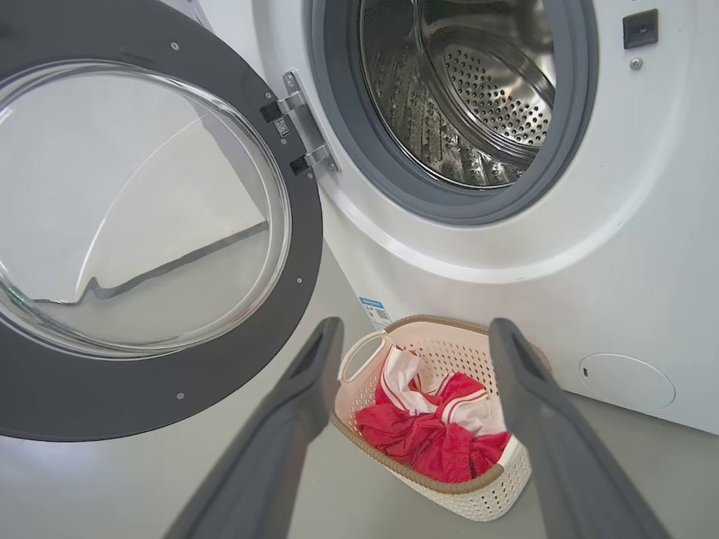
Depth of the point at [399, 361] from the viewer? Roughly is fine.
about 0.54m

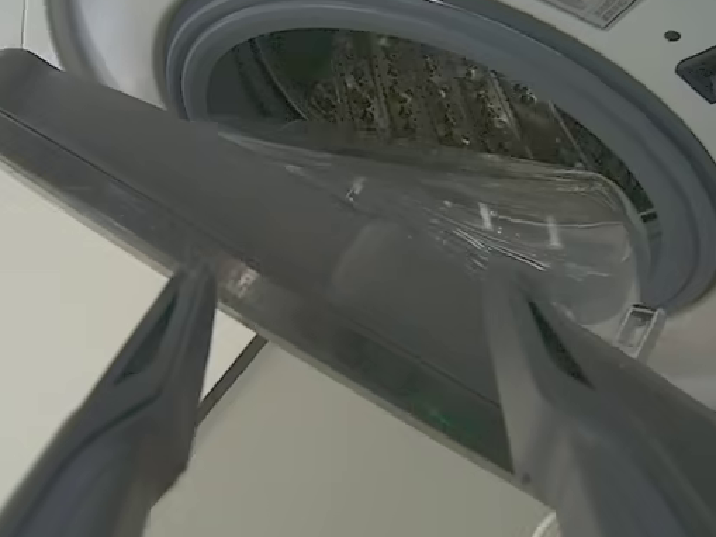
Depth of the point at [58, 470] from the viewer? Roughly is fine.
about 0.07m

